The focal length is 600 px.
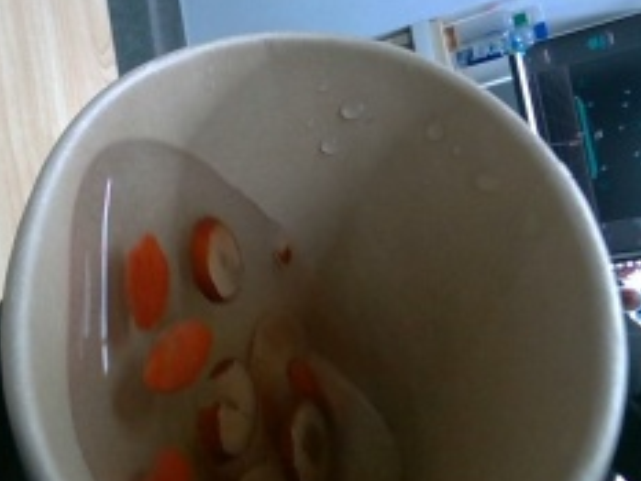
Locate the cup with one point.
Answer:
[480, 311]

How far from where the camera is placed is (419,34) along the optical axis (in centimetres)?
141.6

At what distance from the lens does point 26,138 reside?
1.218 feet

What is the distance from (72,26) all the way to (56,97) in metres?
0.068

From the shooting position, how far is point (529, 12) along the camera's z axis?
1454 millimetres

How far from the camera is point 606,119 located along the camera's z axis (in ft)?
5.613

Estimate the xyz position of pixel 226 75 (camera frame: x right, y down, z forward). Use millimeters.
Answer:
(-15, -27, 96)

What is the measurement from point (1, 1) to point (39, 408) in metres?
0.398

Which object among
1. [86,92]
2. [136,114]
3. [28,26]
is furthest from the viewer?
[86,92]

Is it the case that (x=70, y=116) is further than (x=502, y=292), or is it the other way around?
(x=70, y=116)

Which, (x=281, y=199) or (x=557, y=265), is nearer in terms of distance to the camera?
(x=557, y=265)

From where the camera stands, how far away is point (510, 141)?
93 mm

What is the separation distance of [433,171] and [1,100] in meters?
0.345

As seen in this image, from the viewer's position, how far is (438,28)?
1408 mm

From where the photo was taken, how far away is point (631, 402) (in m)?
0.076

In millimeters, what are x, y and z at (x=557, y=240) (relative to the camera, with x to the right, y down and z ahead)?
(32, 0, 87)

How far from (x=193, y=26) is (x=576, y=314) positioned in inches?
66.18

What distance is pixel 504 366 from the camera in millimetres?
95
